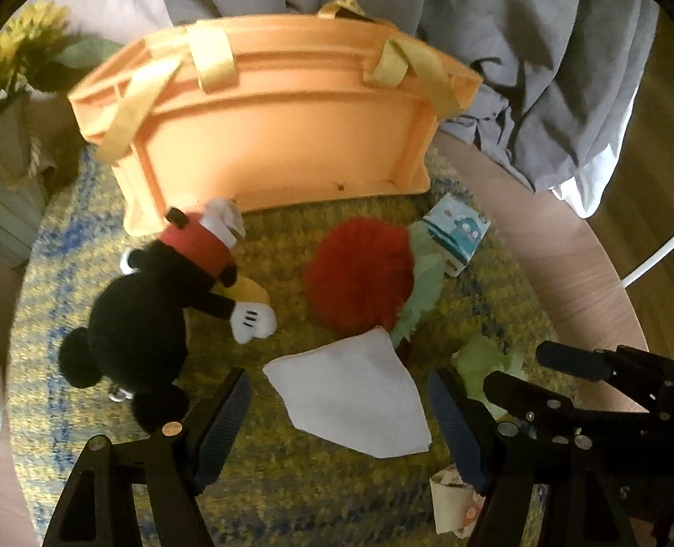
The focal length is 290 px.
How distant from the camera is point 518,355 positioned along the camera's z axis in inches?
6.32

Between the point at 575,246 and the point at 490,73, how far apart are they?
30.0 cm

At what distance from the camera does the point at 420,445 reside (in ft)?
0.466

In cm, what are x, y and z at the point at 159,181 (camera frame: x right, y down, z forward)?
(-13.1, -7.1, 17.7)

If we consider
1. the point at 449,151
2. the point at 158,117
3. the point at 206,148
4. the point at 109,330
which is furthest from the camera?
the point at 449,151

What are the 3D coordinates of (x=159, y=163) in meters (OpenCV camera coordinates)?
(-0.125, -0.080, 0.165)

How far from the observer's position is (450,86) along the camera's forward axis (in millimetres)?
152

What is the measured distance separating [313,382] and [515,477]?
10.9cm

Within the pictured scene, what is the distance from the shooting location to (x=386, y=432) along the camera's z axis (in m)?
0.143

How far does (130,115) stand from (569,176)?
0.532 metres

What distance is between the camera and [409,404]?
0.146 metres

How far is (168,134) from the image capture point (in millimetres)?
149

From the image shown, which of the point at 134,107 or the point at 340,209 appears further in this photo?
the point at 340,209

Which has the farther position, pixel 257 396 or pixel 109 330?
pixel 257 396

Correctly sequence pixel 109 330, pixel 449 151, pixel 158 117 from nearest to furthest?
pixel 109 330 → pixel 158 117 → pixel 449 151

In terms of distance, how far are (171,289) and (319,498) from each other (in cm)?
14.3

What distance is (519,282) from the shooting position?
0.244 metres

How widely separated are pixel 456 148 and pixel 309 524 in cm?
46.3

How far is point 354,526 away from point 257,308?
0.143m

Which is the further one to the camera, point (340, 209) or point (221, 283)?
point (340, 209)

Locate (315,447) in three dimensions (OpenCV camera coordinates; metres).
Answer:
(-0.013, 0.102, 0.147)

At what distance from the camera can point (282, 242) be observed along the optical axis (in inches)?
8.68

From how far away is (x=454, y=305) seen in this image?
21.7cm
